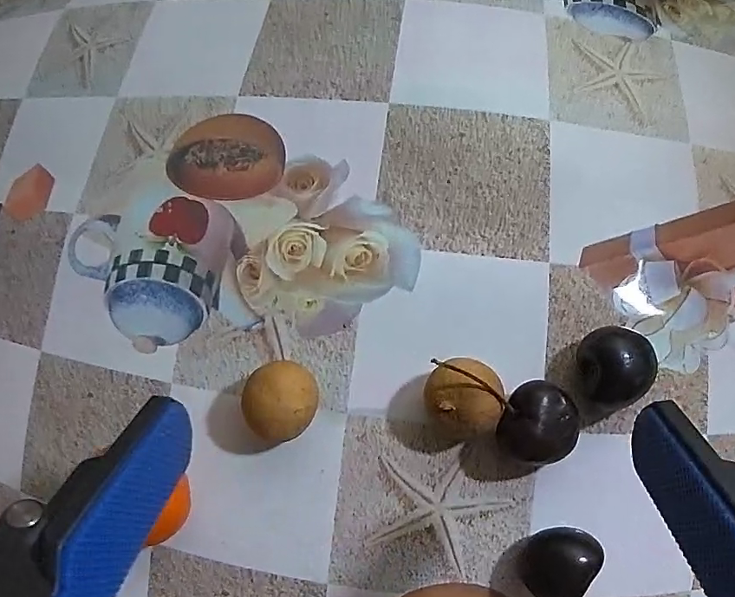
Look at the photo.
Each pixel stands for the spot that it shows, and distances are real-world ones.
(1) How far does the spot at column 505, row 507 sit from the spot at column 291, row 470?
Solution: 7.3 cm
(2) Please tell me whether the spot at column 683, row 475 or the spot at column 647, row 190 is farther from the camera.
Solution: the spot at column 647, row 190
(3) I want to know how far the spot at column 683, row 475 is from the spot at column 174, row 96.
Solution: 23.5 cm
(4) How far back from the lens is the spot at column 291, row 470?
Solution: 17.6 cm
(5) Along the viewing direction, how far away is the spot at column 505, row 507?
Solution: 16.7 cm
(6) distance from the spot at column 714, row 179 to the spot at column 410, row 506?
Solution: 17.9 cm
